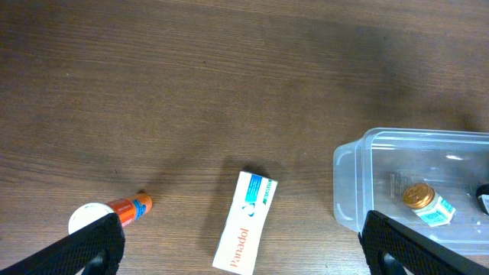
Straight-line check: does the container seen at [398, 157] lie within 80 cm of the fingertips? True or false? True.
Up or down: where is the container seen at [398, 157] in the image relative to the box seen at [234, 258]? up
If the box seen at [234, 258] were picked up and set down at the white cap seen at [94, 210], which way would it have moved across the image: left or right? left
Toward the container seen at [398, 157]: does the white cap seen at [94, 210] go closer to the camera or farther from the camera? farther
